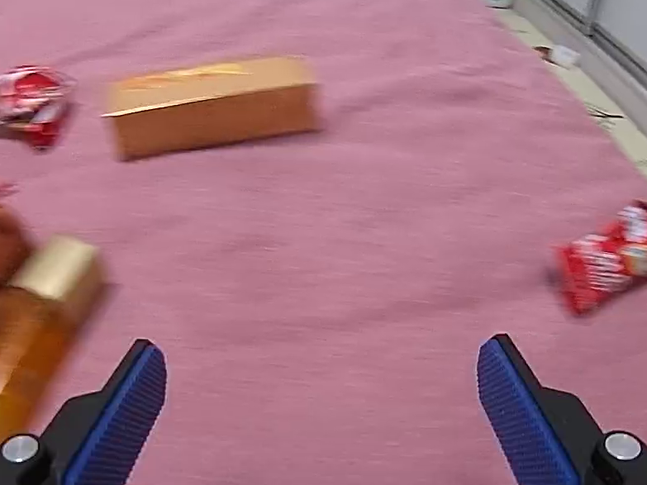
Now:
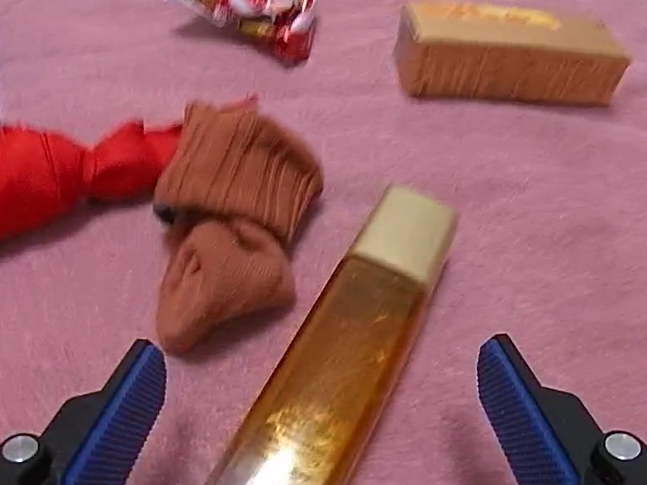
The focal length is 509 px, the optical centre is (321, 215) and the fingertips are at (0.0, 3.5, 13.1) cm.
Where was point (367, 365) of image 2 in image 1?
[12, 363]
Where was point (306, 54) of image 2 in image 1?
[55, 137]
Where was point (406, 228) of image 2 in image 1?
[55, 266]
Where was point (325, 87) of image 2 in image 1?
[67, 162]
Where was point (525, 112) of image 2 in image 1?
[225, 152]
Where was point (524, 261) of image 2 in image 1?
[175, 279]
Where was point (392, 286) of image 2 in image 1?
[35, 307]
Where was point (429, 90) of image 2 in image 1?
[138, 151]
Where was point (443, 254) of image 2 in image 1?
[89, 282]
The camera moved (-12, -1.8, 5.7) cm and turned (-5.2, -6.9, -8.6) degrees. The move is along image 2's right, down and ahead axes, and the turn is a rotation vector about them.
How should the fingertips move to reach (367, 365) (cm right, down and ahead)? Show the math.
Match in image 1: (12, 363)
Lens distortion: too large to triangulate
Depth ≈ 13.1 cm
Right of the camera = (x - centre x) · depth / focal length = (367 - 321) · 13.1 / 509 = 1.2 cm
Down from the camera = (y - centre y) · depth / focal length = (365 - 215) · 13.1 / 509 = 3.9 cm
From the fingertips = (right, down, depth) - fingertips = (1.2, 3.9, 13.1) - (0.0, 3.5, 13.1) = (1.2, 0.4, 0.0) cm
Would the fingertips close on that exact spot? yes
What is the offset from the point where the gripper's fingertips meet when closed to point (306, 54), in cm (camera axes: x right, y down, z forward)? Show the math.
Match in image 1: (55, 137)
Lens distortion: too large to triangulate
Depth ≈ 25.5 cm
Right of the camera ≈ -0.8 cm
Down from the camera ≈ -8.4 cm
From the fingertips = (right, down, depth) - fingertips = (-0.8, -8.4, 25.5) - (0.0, 3.5, 13.1) = (-0.8, -11.9, 12.4) cm
Would the fingertips close on that exact spot? no
